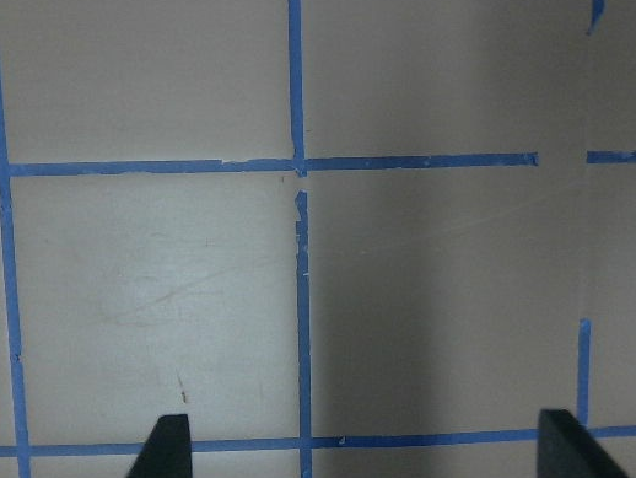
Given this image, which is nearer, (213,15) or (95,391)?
(213,15)

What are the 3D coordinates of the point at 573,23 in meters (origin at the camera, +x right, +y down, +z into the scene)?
(0.205, -0.172, 0.450)

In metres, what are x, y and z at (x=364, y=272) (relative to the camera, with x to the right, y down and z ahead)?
(0.038, 0.027, 0.475)

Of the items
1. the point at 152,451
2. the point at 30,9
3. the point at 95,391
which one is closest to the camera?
the point at 152,451

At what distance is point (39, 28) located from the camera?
1.441 ft

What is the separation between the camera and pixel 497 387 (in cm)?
49.3

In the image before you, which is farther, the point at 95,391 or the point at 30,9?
the point at 95,391

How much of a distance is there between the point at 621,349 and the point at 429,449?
0.186 metres

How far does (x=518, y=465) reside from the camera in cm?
50.4

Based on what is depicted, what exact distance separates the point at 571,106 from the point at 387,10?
16.8 cm

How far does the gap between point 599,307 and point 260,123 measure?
0.324 m

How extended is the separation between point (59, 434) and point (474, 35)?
0.478m

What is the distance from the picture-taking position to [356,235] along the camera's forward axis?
1.543 feet

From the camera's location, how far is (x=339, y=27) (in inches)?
17.55

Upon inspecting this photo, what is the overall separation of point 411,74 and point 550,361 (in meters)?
0.270

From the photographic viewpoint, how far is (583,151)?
465mm

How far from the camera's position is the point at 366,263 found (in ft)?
1.556

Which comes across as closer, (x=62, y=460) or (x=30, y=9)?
(x=30, y=9)

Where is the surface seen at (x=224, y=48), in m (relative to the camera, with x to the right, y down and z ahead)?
(-0.074, -0.151, 0.446)

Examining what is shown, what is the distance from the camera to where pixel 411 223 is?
470 millimetres

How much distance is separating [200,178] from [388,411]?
252mm

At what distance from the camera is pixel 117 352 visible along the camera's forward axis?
1.572 feet

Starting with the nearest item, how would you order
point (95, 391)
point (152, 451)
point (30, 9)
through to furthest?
point (152, 451), point (30, 9), point (95, 391)
